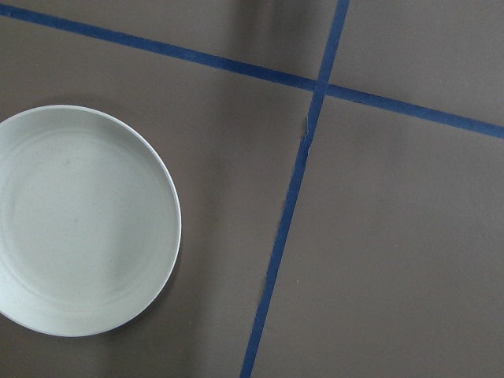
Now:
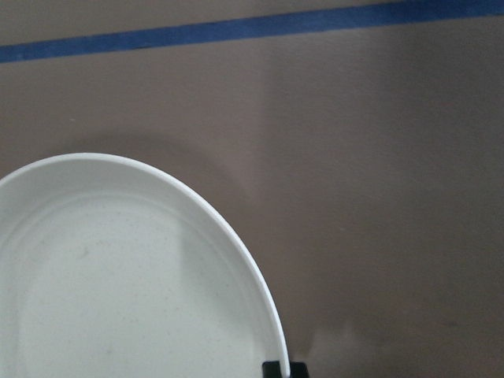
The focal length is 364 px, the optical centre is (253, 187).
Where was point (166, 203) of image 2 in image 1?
[86, 129]
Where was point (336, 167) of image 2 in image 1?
[181, 133]
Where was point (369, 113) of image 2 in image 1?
[203, 111]
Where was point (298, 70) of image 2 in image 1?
[174, 78]
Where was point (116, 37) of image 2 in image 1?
[76, 24]
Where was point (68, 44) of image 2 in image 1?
[44, 18]
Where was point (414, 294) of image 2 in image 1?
[203, 204]
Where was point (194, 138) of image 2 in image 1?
[110, 97]
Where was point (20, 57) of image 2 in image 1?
[9, 14]
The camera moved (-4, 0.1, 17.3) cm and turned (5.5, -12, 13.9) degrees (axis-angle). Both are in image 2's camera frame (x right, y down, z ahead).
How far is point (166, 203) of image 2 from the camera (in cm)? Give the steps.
In image 1: (86, 129)
Lens distortion: small
Without the rotation = (86, 129) rotated by (-5.5, 12, -13.9) degrees = (167, 197)
Parallax in y = 197 - 203 = -6 px, too small to triangulate
Depth by eye ≈ 18.4 cm
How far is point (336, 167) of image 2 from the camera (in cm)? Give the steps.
In image 1: (181, 133)
Lens distortion: small
Without the rotation = (181, 133) rotated by (-5.5, 12, -13.9) degrees = (251, 178)
Parallax in x = 251 - 336 = -85 px
Pixels from centre = 251 - 253 = -2 px
Depth = (focal length · move right - pixels from centre · move ahead) / parallax = (364 · (-4) - (-2) · 17.3) / (-85) = (-1456 - (-34.6)) / (-85) = -1421.4 / (-85) = 16.7 cm
